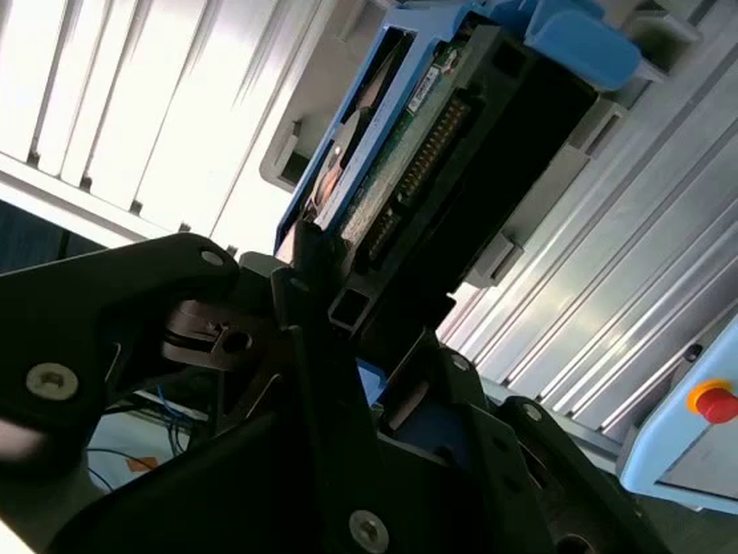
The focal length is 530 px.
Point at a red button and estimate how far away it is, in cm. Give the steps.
Position in the image: (716, 404)
Endpoints: (716, 388), (716, 423)
Span in pixels = 423 - 388 = 35 px
True span ≈ 2.8 cm
Distance from the camera = focal length * true span / span in pixels = 530 * 2.8 / 35 = 42.4 cm
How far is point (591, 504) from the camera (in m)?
0.101
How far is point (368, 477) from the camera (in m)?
0.075
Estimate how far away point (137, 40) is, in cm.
34.4
